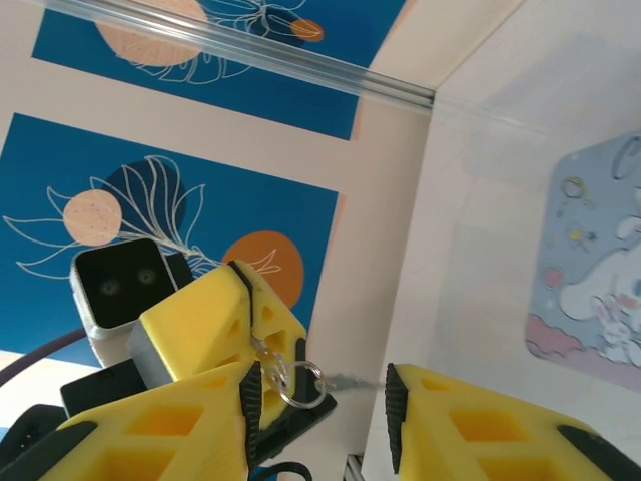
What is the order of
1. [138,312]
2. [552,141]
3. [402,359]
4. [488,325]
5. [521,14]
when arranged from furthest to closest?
[402,359] → [521,14] → [488,325] → [552,141] → [138,312]

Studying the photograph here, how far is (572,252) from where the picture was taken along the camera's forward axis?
226 mm

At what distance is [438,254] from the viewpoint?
574 millimetres

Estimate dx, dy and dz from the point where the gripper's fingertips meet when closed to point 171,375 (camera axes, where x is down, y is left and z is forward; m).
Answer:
(0.008, 0.047, 0.027)

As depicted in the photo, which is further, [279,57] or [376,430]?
[279,57]

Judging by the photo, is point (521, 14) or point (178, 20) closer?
point (521, 14)

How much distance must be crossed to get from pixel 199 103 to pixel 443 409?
793 millimetres

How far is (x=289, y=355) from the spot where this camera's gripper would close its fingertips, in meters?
0.053

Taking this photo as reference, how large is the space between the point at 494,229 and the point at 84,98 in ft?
2.441

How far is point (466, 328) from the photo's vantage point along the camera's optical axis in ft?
1.498

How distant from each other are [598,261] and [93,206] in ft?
2.511

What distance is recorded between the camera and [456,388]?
0.077 metres

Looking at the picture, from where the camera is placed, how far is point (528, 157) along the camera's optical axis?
0.414 m

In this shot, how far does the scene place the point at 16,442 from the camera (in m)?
0.199

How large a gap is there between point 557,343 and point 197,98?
2.406 ft

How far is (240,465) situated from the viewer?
0.076 metres

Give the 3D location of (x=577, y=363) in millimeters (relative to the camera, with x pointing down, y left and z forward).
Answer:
(65, -136, 205)

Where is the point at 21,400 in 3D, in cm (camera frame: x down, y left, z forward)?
(27.9, 51.8, 68.0)

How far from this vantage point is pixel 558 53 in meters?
0.403

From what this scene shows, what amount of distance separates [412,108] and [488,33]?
0.770 feet

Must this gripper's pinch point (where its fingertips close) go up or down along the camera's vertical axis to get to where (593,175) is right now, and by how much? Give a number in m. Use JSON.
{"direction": "up", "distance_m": 0.071}

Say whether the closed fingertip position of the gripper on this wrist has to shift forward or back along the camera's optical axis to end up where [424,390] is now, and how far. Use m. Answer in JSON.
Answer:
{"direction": "back", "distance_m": 0.018}

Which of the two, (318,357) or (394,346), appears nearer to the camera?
(394,346)

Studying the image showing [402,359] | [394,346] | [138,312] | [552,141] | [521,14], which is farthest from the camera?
[394,346]

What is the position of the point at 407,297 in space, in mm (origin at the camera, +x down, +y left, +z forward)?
(94, -147, 653)

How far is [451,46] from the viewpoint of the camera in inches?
25.53

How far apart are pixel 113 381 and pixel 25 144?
0.747 meters
